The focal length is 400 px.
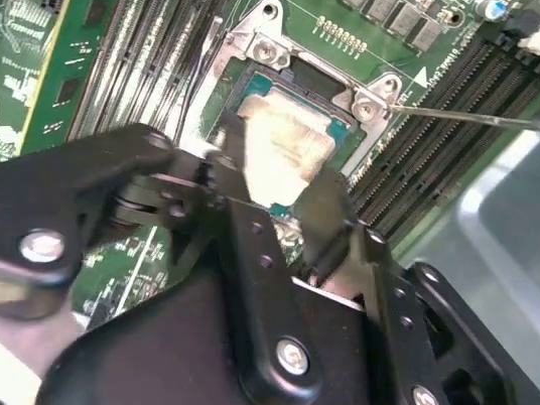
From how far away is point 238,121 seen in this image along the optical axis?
0.14 meters

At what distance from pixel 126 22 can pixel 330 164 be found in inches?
3.93

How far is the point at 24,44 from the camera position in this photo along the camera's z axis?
14.4 cm

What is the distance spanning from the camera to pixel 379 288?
0.09 meters

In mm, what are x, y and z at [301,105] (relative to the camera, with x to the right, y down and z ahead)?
(12, -39, 158)

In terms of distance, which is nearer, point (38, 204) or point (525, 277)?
point (38, 204)

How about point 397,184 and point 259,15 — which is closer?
point 259,15

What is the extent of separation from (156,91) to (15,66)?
5.6cm

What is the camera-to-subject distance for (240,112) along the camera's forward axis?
0.16 m

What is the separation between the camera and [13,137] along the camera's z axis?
0.539ft

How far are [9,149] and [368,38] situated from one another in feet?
0.52

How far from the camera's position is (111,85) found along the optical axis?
152mm

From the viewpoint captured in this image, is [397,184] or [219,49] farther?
[397,184]

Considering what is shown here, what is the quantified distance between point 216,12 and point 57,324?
0.394 feet

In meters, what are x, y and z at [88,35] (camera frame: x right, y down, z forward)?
(-0.061, -0.056, 0.129)

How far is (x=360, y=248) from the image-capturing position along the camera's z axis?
117 millimetres

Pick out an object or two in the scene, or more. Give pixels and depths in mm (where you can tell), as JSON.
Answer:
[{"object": "cpu", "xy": [280, 142], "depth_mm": 164}, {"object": "thin wire locking lever", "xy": [486, 119]}]

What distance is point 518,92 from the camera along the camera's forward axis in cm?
16.2
